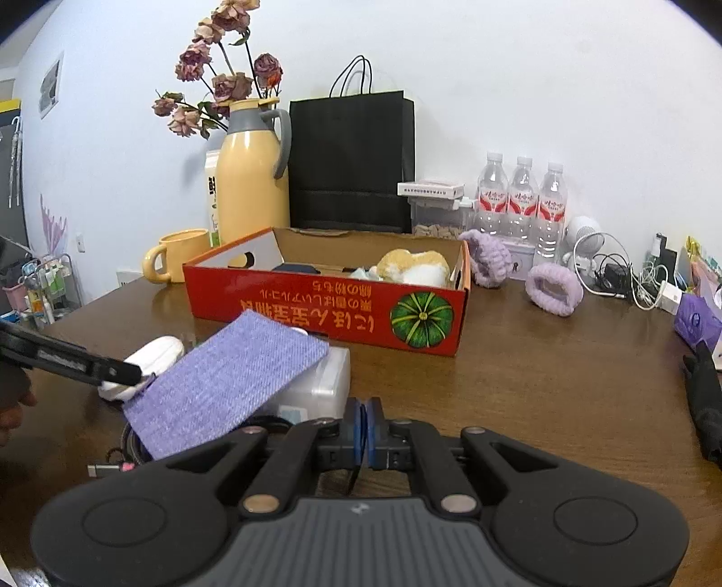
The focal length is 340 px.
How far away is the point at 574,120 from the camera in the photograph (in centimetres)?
48.4

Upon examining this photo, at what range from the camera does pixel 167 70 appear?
69.9cm

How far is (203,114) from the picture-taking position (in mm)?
582

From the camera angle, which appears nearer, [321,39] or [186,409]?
[186,409]

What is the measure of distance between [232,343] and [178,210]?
90.2 centimetres

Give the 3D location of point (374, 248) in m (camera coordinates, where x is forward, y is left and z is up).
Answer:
(0.521, -0.020, 0.123)

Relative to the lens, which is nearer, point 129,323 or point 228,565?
point 228,565

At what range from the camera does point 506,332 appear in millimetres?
371

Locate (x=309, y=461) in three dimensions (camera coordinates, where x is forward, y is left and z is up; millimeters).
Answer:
(78, 13, -34)

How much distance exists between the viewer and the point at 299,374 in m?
0.215

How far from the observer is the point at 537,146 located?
543 mm

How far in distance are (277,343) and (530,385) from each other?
0.224m

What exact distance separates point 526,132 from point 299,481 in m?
0.724

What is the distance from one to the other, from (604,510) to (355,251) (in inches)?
20.29

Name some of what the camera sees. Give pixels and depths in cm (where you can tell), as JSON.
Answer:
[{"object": "plush toy", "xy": [413, 267], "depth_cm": 41.8}, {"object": "thin black cable", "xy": [353, 480]}, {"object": "red cardboard box", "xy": [329, 311], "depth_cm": 33.3}, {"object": "purple cloth pouch", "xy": [225, 379], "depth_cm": 21.5}, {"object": "clear plastic pack", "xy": [320, 388]}]

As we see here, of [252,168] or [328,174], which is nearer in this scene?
[252,168]

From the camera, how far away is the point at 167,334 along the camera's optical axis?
0.355 meters

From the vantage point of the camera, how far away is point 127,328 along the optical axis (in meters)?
0.369
